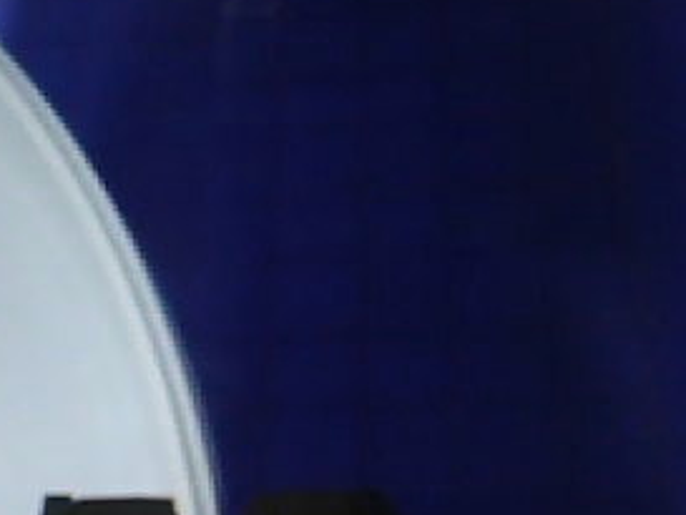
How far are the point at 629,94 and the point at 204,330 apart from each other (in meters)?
0.167

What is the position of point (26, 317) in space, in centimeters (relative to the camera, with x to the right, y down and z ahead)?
(-3.3, 0.6, 12.9)

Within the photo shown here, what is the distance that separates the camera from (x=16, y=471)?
13.1cm

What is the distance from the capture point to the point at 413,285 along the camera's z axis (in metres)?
0.445

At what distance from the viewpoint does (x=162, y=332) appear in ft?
0.384

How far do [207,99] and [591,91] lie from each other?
0.151 meters

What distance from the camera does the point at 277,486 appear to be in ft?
1.302

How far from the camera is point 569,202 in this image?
1.499 feet

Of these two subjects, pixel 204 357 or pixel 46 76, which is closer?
pixel 204 357

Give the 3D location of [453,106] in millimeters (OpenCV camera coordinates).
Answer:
(42, -59, 493)

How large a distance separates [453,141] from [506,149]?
0.78 inches

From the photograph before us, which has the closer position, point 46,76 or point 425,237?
point 425,237

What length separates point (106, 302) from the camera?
0.414ft

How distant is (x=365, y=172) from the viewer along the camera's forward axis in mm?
479

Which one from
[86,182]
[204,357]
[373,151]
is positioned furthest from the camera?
[373,151]

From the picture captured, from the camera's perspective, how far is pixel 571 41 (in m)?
0.502

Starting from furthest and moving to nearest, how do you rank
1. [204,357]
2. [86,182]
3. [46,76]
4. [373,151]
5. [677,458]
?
[46,76] > [373,151] > [204,357] > [677,458] > [86,182]

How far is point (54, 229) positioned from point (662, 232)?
0.295 meters

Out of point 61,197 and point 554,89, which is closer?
point 61,197

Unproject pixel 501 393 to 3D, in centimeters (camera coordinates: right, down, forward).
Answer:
(5.1, 4.4, 41.6)

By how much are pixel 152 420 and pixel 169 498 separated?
0.017 metres

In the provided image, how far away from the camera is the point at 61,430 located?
0.418 ft

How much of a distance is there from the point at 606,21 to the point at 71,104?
0.714 ft
